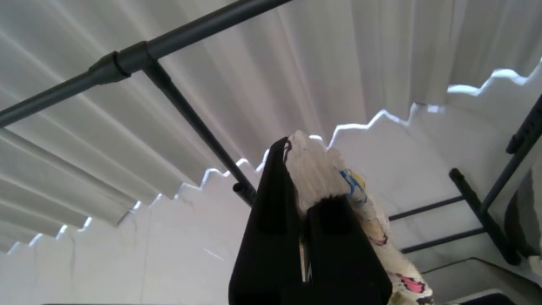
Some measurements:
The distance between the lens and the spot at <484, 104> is 1.4 meters.
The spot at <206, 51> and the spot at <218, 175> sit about 0.8 meters from each other.
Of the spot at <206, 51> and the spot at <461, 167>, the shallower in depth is the spot at <206, 51>.
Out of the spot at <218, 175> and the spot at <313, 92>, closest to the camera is the spot at <313, 92>.
